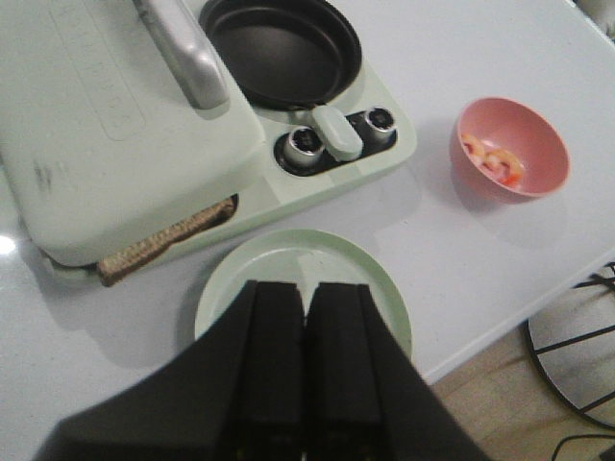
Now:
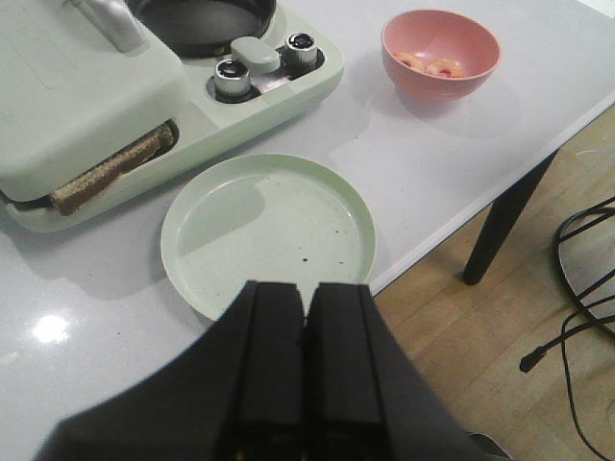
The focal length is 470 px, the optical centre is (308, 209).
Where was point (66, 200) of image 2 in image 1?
[114, 274]
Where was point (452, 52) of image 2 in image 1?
[516, 146]
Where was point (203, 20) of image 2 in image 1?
[278, 56]
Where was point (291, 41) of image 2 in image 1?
[371, 117]
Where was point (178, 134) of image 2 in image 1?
[237, 203]
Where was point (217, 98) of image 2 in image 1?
[283, 165]
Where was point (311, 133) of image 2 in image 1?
[361, 206]
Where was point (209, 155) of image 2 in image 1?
[261, 223]
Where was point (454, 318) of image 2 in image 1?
hidden
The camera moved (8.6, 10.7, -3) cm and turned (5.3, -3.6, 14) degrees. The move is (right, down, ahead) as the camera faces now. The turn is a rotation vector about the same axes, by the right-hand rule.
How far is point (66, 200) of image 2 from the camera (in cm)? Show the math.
Match in image 1: (114, 274)
Lens distortion: small
Corrected for the turn = (114, 274) rotated by (-5.3, 3.6, -14) degrees = (170, 358)
Parallax in y = 358 - 200 = 158 px
Pixels from centre = 358 - 209 = 149 px
Depth = (focal length * move down - pixels from centre * move ahead) / parallax = (470 * 10.7 - 149 * (-3)) / 158 = (5029 - (-447)) / 158 = 5476 / 158 = 34.7 cm
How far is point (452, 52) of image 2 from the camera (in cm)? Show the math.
Match in image 1: (516, 146)
Lens distortion: small
Corrected for the turn = (516, 146) rotated by (-5.3, 3.6, -14) degrees = (532, 136)
Parallax in y = 136 - 52 = 84 px
Pixels from centre = 136 - 209 = -73 px
Depth = (focal length * move down - pixels from centre * move ahead) / parallax = (470 * 10.7 - (-73) * (-3)) / 84 = (5029 - 219) / 84 = 4810 / 84 = 57.3 cm
